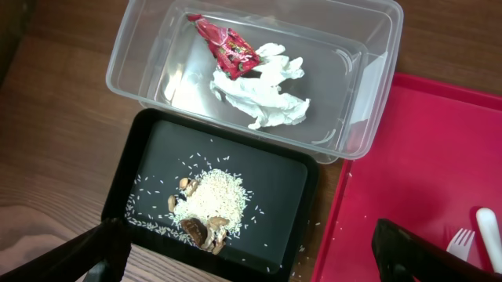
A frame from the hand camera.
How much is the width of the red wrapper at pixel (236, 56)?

approximately 4.6 centimetres

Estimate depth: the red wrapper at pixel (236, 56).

approximately 36.5 centimetres

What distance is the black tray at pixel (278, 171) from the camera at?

approximately 37.2 centimetres

